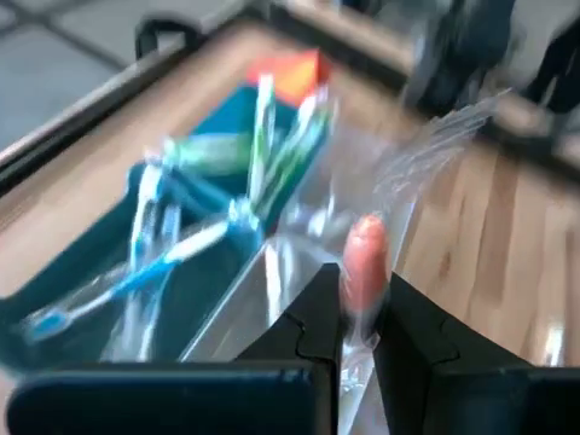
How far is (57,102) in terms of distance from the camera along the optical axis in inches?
63.37

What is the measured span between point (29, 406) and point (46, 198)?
0.445m

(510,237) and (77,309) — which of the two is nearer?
(77,309)

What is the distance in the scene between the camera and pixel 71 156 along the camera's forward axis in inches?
17.93

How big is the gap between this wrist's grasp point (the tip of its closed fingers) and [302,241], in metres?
0.258

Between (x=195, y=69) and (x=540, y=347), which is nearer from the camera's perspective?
(x=540, y=347)

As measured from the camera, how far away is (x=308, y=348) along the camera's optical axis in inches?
2.44

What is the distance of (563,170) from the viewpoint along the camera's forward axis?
0.644 metres

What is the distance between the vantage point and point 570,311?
490 mm

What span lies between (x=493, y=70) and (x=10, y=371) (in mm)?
670

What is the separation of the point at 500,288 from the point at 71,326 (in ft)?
1.559

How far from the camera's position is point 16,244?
384 millimetres

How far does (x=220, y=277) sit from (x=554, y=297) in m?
0.437

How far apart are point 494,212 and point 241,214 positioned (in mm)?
407

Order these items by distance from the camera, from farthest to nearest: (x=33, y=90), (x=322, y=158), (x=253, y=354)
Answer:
(x=33, y=90) → (x=322, y=158) → (x=253, y=354)

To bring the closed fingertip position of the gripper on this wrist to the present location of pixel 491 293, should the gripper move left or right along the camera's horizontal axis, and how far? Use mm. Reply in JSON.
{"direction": "right", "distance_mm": 238}

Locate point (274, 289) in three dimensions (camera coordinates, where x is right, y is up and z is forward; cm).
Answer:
(-1.2, -6.1, 33.6)

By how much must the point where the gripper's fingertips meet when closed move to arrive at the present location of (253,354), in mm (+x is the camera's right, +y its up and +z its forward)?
(-23, -2, -47)

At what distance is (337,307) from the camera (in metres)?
0.079

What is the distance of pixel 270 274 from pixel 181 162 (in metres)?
0.139

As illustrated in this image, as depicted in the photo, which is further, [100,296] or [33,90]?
[33,90]

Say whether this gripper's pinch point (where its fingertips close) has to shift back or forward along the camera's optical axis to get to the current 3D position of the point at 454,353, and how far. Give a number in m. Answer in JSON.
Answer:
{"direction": "back", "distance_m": 0.050}

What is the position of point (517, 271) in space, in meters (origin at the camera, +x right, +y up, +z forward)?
(0.310, -0.073, 0.510)

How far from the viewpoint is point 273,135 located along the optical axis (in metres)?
0.472

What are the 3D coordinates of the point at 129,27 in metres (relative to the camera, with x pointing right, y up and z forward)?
(-0.796, 0.951, 2.006)

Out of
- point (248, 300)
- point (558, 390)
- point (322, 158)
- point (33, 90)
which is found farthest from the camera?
point (33, 90)

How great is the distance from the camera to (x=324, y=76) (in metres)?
0.571
